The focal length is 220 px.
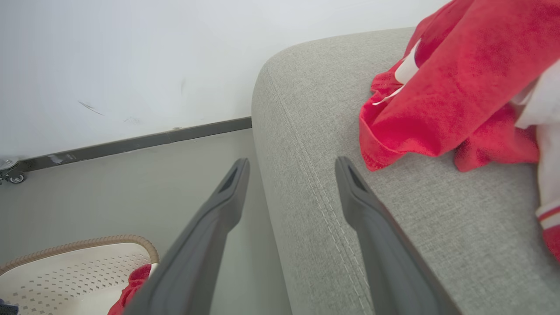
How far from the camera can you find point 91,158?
705mm

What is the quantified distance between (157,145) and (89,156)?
0.22 m

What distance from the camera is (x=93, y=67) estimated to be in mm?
534

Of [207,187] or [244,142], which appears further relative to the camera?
[244,142]

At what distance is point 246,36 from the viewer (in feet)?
1.83

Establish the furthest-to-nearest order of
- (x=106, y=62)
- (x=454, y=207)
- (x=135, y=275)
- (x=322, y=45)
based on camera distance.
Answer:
(x=106, y=62) → (x=135, y=275) → (x=322, y=45) → (x=454, y=207)

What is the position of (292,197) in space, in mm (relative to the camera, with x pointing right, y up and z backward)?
(13, -25, -216)

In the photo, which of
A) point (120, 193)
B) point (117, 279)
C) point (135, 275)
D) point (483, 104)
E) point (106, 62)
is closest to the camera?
point (483, 104)

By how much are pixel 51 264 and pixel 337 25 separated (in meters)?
0.81

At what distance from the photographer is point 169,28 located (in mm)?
512

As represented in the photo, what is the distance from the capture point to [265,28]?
1.814 feet

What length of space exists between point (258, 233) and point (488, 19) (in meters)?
0.50

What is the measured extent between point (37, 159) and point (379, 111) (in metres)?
0.99

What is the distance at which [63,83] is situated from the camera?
0.54m

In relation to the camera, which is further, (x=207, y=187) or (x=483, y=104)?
(x=207, y=187)

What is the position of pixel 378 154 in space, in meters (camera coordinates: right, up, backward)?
(0.067, 0.012, -0.148)

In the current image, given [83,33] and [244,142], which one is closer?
[83,33]

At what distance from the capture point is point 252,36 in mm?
561

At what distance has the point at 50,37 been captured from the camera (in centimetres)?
46.9

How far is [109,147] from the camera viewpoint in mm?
698

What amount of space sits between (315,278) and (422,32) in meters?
0.21

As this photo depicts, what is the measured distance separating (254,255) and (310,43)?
43.1 cm

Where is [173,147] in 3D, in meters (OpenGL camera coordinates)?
(-0.360, 0.084, -0.730)
